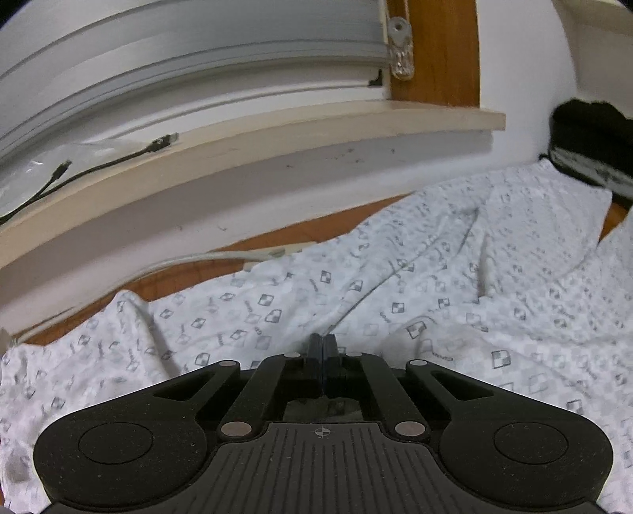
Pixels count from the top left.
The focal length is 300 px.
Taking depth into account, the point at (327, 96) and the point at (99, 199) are 11.4 in apart.
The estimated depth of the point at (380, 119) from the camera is 9.7 in.
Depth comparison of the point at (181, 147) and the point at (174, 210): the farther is the point at (174, 210).
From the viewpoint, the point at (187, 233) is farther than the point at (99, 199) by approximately 3.4 in.
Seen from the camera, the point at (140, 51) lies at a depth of 7.6 in.
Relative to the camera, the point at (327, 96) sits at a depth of 13.1 in.
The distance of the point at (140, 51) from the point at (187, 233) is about 8.0 in.
